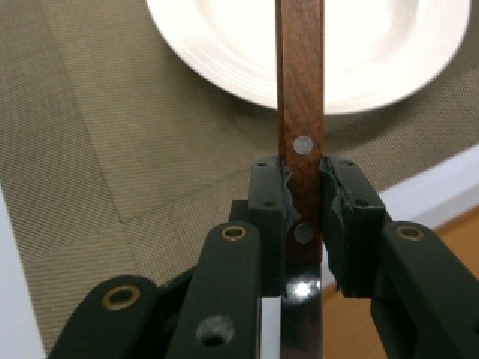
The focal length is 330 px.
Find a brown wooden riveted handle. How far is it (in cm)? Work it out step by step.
Pixel: (303, 234)
Endpoints: (280, 131), (322, 131)
Apparent size = 322 − 280 = 42 px
True size ≈ 1.2 cm
Depth = focal length × true size / apparent size = 330 × 1.2 / 42 = 9.4 cm
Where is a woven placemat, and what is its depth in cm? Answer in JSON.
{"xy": [127, 145], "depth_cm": 20.6}
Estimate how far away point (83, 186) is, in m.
0.196
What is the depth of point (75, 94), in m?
0.215
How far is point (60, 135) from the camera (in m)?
0.205
